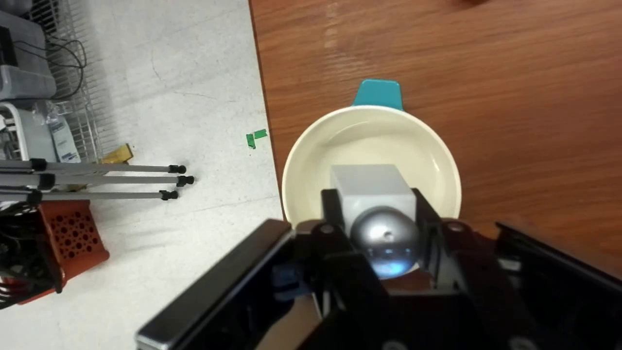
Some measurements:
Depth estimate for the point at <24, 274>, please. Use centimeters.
around 114.3 cm
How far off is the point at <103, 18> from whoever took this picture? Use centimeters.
around 123.4 cm
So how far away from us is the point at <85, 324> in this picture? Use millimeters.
around 1406 mm
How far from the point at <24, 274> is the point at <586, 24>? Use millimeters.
around 1488 mm
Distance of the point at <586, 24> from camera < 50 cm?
yes
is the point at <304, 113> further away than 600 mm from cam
no
